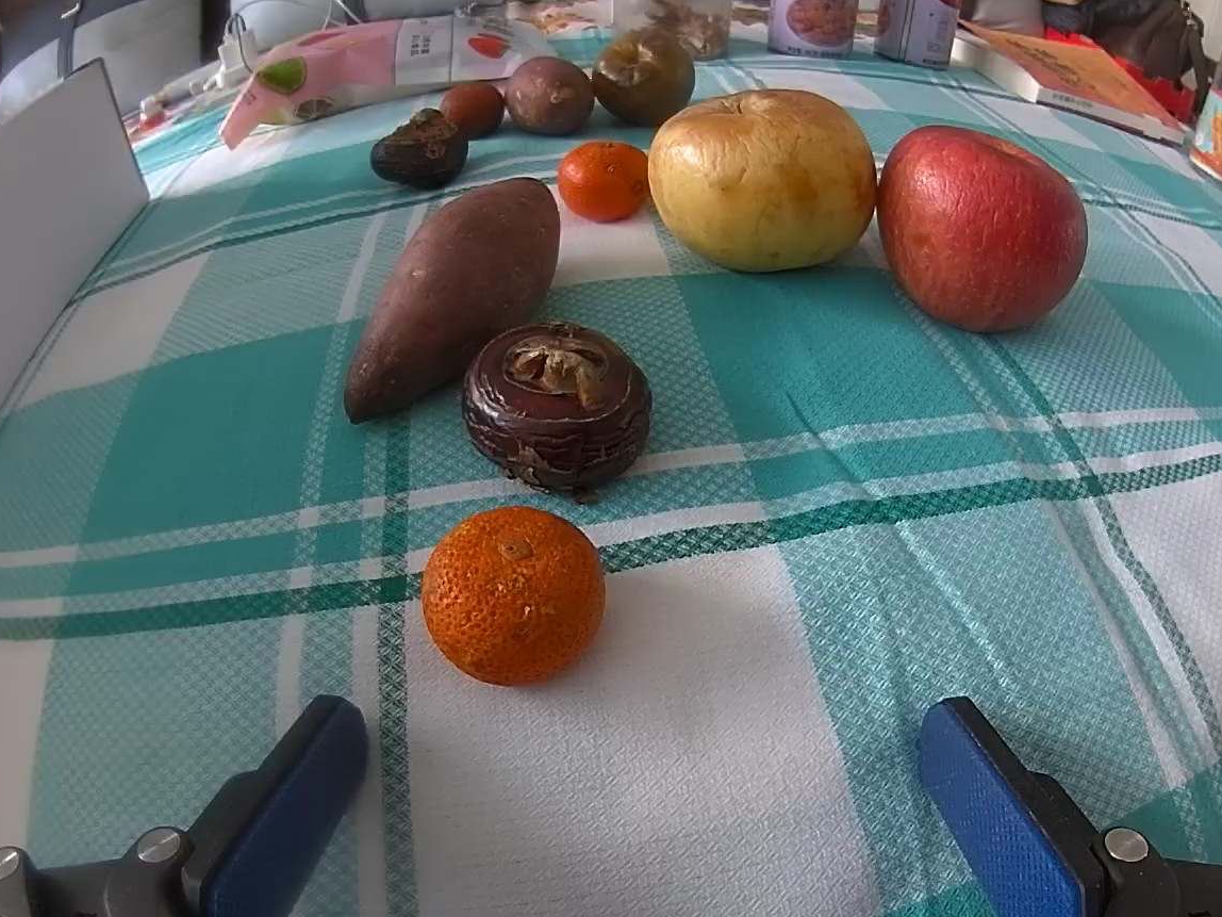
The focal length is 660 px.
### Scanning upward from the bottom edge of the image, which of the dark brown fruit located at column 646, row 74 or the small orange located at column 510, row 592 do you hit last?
the dark brown fruit

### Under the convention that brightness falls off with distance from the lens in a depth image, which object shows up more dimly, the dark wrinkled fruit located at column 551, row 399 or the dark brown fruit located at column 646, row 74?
the dark brown fruit

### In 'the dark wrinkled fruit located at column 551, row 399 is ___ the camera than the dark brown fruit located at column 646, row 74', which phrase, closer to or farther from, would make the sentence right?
closer to

